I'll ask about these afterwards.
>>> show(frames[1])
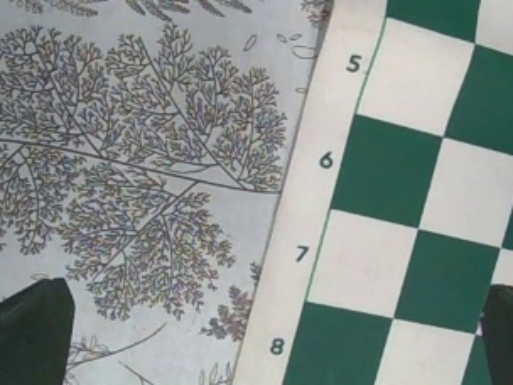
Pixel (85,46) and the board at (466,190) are 15.4 centimetres apart.
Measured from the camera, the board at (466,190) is 28.4 centimetres away.
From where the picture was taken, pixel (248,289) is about 27.7 centimetres away.
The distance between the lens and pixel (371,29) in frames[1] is 26.9 centimetres.
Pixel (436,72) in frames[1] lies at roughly 27.6 centimetres from the camera.
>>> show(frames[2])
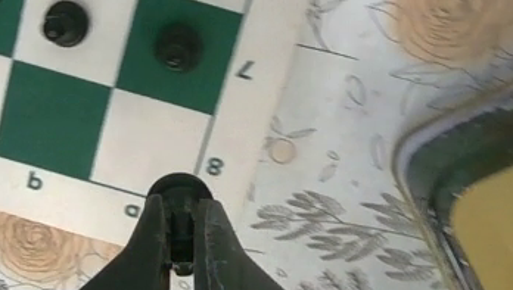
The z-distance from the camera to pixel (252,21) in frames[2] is 21.8 centimetres.
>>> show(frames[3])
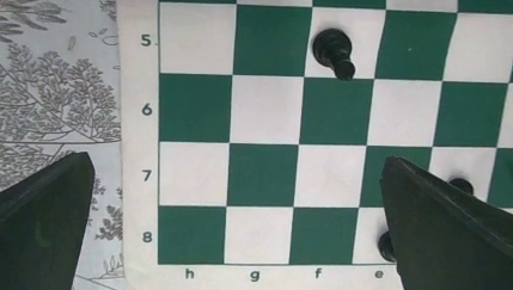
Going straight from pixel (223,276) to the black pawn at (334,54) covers 14.3 centimetres.
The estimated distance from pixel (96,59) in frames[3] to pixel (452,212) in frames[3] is 20.2 centimetres.
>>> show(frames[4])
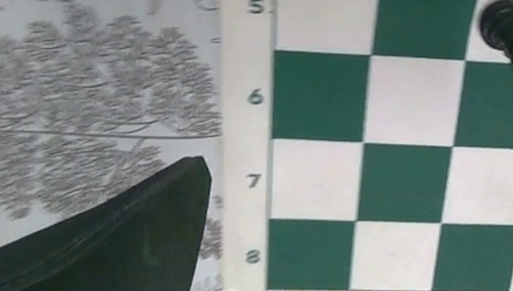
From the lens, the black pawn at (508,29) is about 19.7 centimetres away.
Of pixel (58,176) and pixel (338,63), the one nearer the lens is pixel (338,63).
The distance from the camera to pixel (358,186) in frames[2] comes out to 23.9 centimetres.
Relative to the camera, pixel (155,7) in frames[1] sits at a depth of 25.8 centimetres.
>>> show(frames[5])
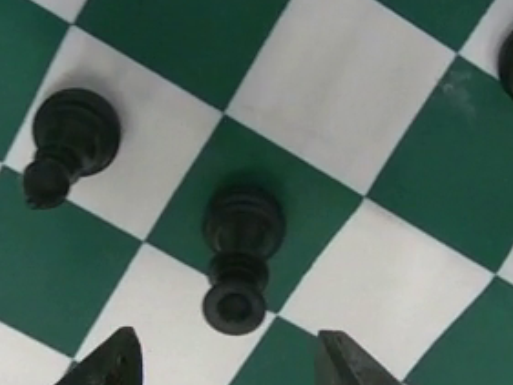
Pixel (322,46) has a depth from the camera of 17.3 centimetres.
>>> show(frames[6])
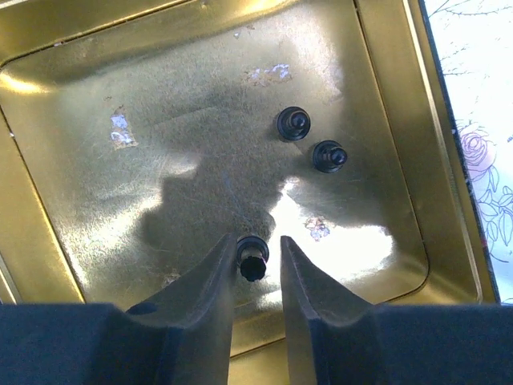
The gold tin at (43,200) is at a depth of 16.3 centimetres.
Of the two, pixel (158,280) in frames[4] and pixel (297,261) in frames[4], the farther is pixel (297,261) in frames[4].
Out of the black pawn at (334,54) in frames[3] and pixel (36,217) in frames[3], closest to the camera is pixel (36,217) in frames[3].
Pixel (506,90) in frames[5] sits 17.6 centimetres from the camera.
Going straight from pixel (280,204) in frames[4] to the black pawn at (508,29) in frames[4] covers 11.8 centimetres.
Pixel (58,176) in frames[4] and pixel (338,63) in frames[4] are 12.2 centimetres apart.
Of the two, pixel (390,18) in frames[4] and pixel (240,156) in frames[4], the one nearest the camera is pixel (390,18) in frames[4].
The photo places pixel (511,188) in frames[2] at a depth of 23.8 centimetres.
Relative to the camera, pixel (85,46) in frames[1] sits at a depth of 25.6 centimetres.
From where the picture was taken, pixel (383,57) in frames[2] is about 22.6 centimetres away.
